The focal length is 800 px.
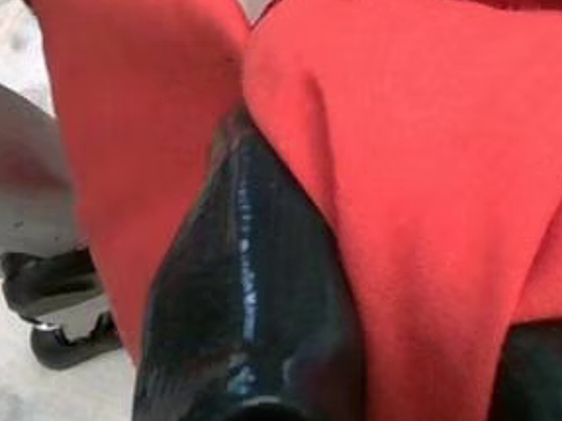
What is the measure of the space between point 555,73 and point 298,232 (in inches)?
1.05

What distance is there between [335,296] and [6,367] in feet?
2.635

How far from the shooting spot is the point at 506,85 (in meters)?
0.067

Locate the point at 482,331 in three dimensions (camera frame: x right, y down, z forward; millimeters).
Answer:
(14, 9, 57)

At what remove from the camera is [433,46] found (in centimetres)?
7.1

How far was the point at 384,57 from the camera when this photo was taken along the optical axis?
2.74 inches

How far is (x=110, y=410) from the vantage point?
767 millimetres

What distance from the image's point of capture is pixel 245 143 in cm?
6.8

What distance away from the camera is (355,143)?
63 mm

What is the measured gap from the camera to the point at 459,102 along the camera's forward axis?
65 millimetres

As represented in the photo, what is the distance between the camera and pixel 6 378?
79.2cm

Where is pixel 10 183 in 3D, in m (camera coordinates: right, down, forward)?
(-0.134, -0.014, 0.392)

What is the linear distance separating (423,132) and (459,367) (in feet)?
0.061

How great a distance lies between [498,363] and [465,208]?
1.2 centimetres

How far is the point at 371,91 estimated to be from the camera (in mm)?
66

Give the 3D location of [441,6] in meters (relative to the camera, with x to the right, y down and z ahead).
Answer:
(0.016, -0.020, 0.077)
